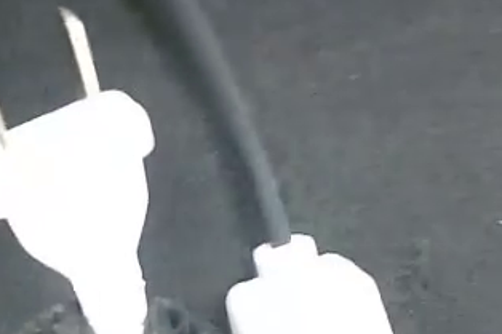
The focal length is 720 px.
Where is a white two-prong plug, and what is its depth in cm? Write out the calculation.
Pixel: (59, 174)
Edges: (10, 225), (149, 125)
Apparent span = sqrt((149 - 10)^2 + (225 - 125)^2) = 171 px
True span ≈ 2.7 cm
Distance = focal length * true span / apparent span = 720 * 2.7 / 171 = 11.4 cm
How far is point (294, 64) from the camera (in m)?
0.147
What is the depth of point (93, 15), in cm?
13.9
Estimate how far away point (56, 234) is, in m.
0.115
